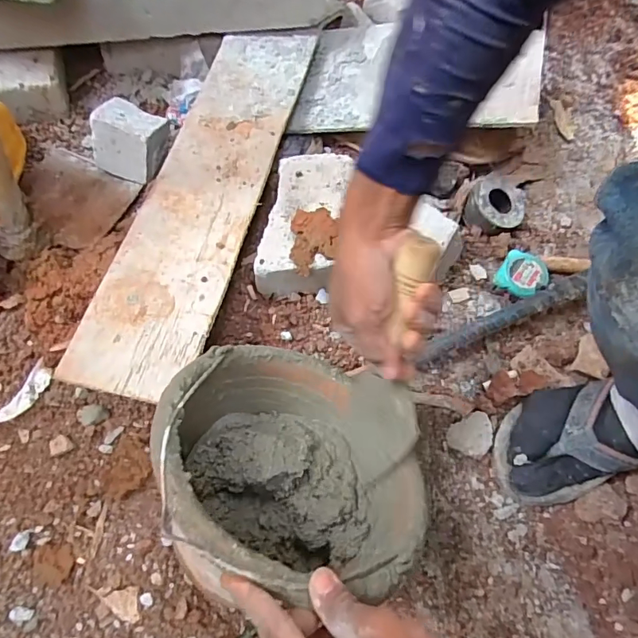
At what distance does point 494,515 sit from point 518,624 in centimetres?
10.4

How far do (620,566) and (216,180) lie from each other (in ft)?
2.131

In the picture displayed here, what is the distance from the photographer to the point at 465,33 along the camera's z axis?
11.69 inches

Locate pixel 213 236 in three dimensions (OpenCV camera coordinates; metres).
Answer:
(-0.132, -0.103, 0.584)

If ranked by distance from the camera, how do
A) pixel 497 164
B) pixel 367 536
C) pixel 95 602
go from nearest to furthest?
pixel 367 536 < pixel 95 602 < pixel 497 164

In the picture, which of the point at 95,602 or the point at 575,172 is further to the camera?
the point at 575,172

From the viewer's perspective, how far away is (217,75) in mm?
714

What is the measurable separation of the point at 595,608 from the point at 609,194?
1.479 ft

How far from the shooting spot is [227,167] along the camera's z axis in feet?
2.100

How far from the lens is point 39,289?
60.2 centimetres

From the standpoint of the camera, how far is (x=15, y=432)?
1.869ft

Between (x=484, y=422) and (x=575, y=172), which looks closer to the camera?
(x=484, y=422)

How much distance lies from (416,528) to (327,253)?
33.1cm

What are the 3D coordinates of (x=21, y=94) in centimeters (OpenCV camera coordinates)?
(-46.5, -35.1, 72.5)

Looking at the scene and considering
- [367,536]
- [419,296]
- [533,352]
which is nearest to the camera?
[419,296]

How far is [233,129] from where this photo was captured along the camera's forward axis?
67.4cm

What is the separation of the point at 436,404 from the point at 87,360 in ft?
1.322

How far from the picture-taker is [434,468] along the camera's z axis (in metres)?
0.556

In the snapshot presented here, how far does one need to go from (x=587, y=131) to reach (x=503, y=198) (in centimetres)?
25.3

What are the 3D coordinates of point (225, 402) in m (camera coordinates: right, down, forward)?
(-0.099, 0.088, 0.491)

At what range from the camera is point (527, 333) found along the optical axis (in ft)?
2.048

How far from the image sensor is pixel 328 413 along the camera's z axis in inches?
20.63

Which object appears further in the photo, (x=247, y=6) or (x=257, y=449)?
(x=247, y=6)
